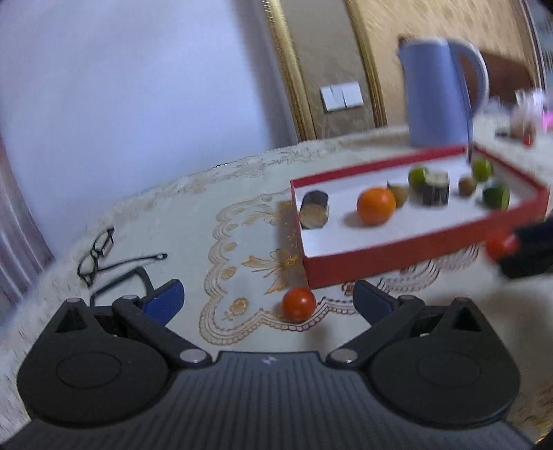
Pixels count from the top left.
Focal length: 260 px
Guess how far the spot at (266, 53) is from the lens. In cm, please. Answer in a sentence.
In this image, the depth of the spot at (266, 53) is roughly 84.3 centimeters.

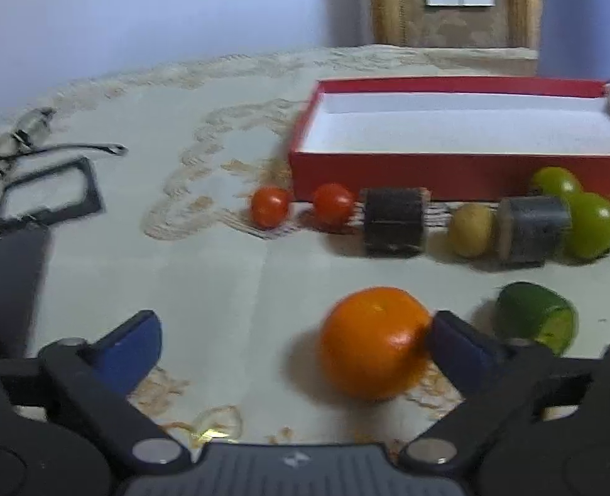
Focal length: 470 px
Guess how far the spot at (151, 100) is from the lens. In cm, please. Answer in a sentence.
In this image, the depth of the spot at (151, 100) is roughly 56.7 centimeters.

